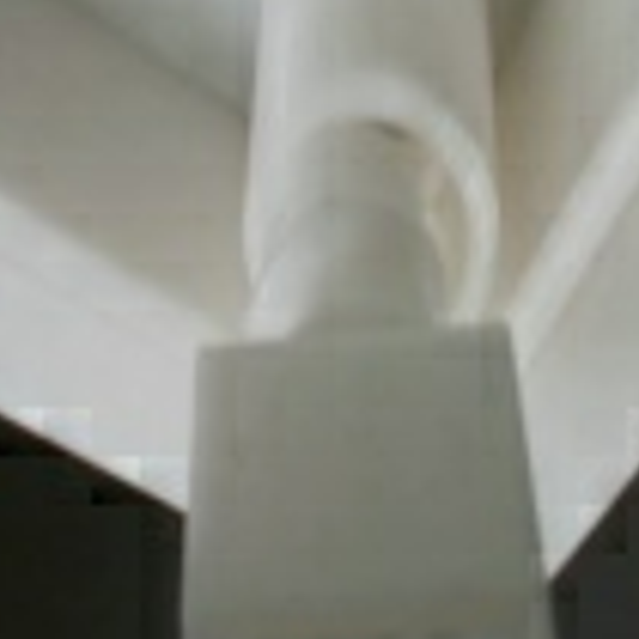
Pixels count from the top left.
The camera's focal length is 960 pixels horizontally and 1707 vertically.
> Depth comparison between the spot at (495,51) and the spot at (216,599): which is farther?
spot at (495,51)
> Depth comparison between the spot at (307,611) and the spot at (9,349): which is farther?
spot at (9,349)
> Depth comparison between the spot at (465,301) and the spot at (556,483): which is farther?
spot at (556,483)
